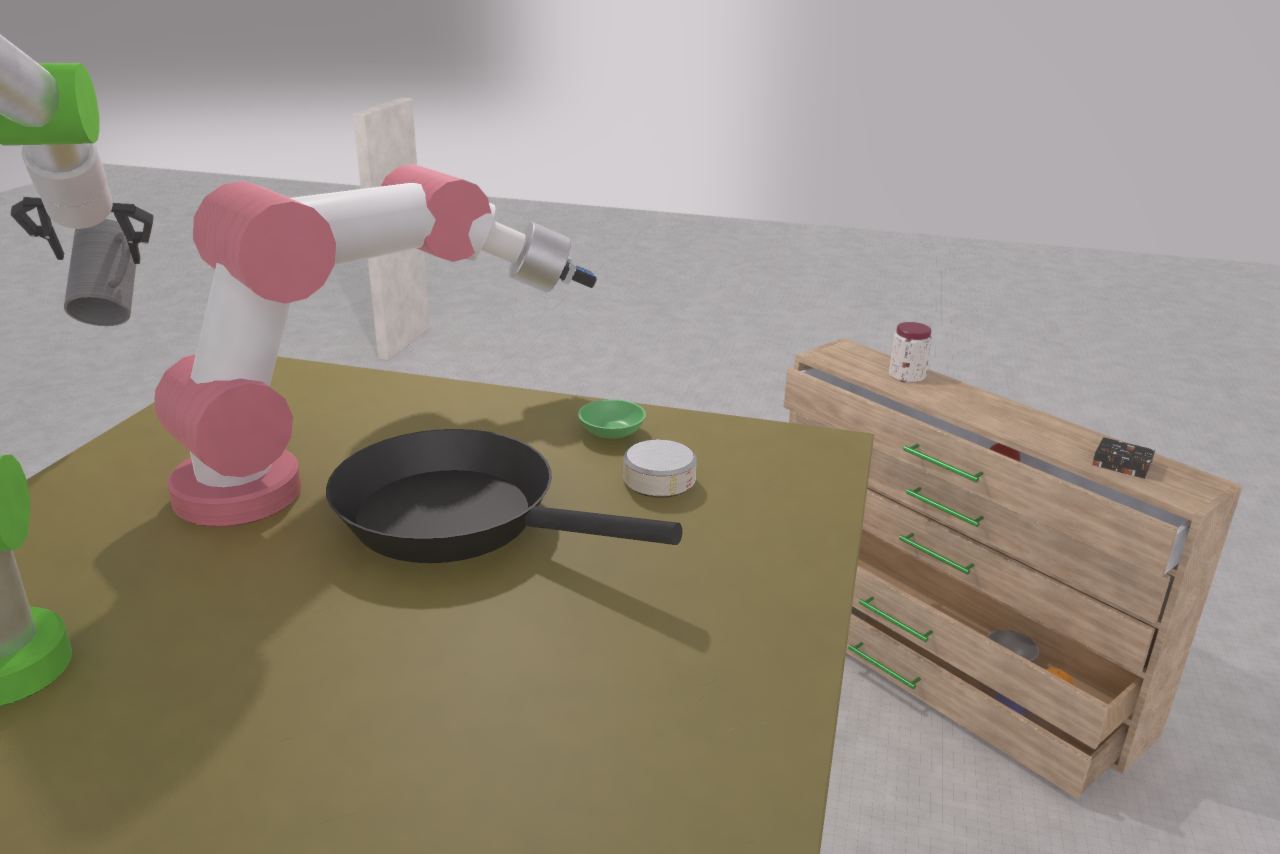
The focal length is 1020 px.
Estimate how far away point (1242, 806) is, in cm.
190.3
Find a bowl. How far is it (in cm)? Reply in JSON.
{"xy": [612, 418], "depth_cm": 133.4}
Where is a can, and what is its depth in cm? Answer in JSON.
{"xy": [659, 468], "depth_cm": 115.5}
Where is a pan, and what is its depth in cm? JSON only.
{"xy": [460, 497], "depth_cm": 115.0}
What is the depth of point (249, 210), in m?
1.011
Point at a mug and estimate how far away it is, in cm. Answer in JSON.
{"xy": [100, 276], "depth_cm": 124.3}
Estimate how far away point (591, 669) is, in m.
0.897
